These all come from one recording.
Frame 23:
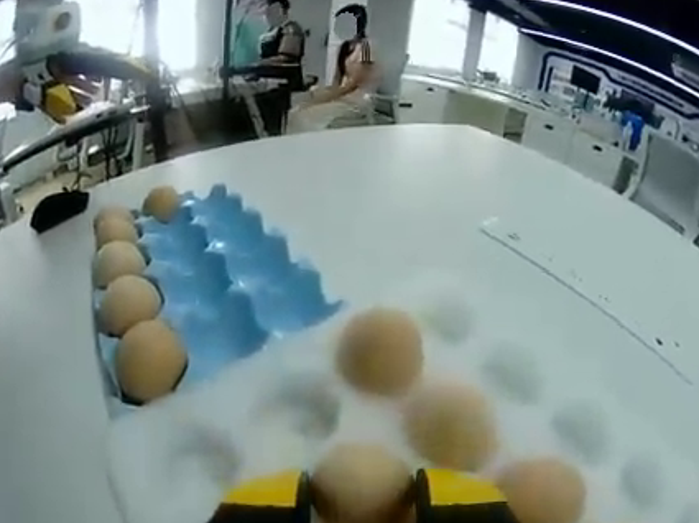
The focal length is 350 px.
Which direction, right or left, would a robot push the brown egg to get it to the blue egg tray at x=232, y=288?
Left.
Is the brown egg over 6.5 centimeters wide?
Nope.
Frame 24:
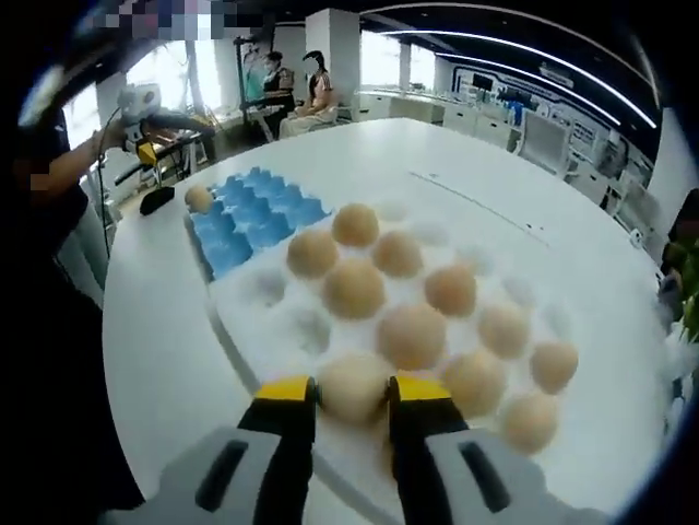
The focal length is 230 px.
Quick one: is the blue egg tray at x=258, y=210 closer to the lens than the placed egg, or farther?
Farther.
